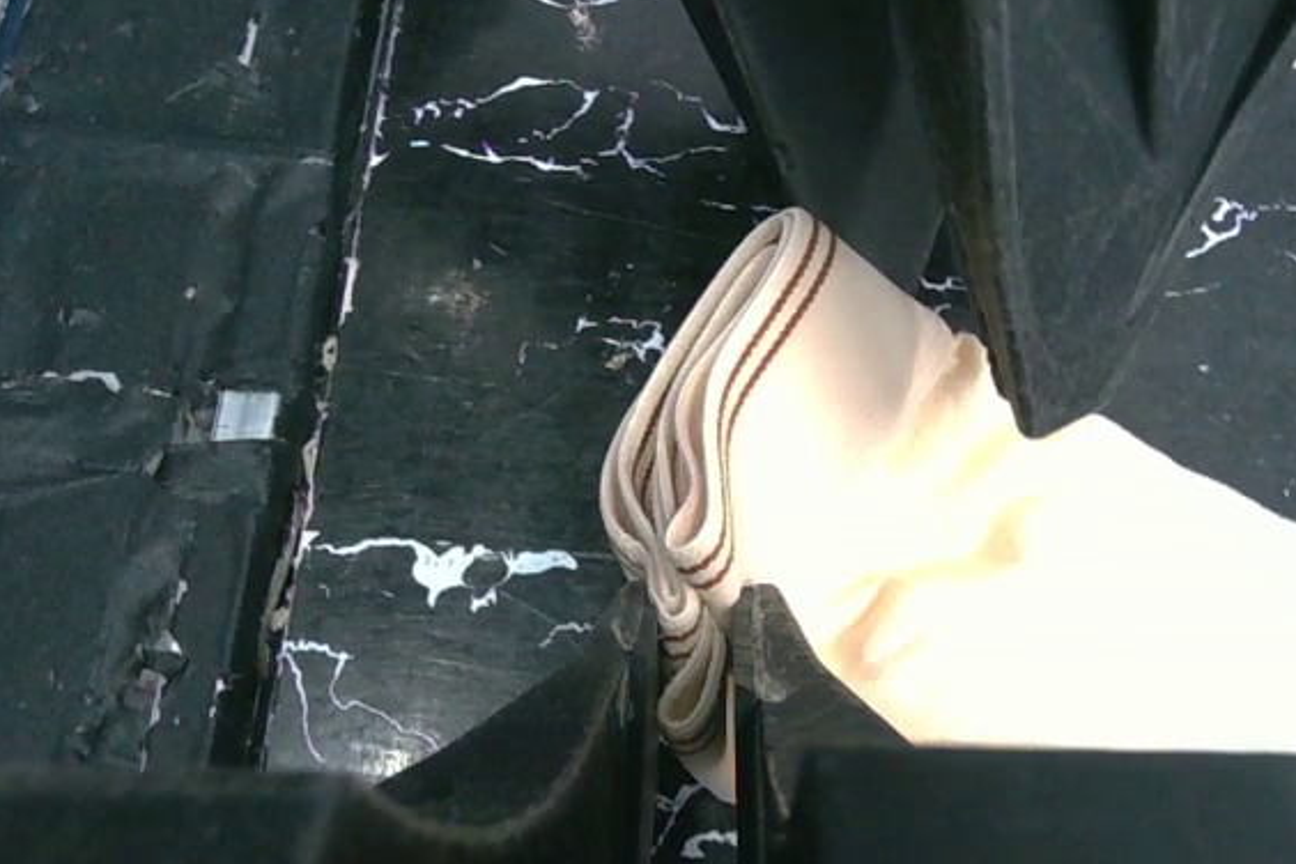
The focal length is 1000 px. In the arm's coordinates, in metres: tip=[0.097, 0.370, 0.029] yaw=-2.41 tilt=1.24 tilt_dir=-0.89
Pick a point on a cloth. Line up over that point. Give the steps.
Cloth: at (1051, 594)
Spot straight below the gripper: (698, 606)
Gap right in the picture ≈ 0.059 m
Gap up in the picture ≈ 0.004 m
Picture right, in the arm's axes = (cos(yaw), sin(yaw)) = (cos(-2.41), sin(-2.41)) = (-0.744, -0.668)
Picture up, in the arm's axes = (-sin(yaw), cos(yaw)) = (0.668, -0.744)
Move = gap right · picture right + gap up · picture up = 0.059 · (-0.744, -0.668) + 0.004 · (0.668, -0.744) = (-0.041, -0.042) m
New position = tip + move = (0.097, 0.370) + (-0.041, -0.042) = (0.056, 0.328) m
Length of the move = √((-0.041)² + (-0.042)²) = 0.059 m
Already lined up (within 0.02 m)? 0.059 ≥ 0.02, so no
